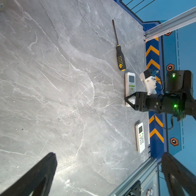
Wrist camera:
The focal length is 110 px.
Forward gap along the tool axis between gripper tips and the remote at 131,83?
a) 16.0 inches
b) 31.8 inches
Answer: a) 16.0 inches
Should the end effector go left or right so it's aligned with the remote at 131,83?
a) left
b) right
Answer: b) right
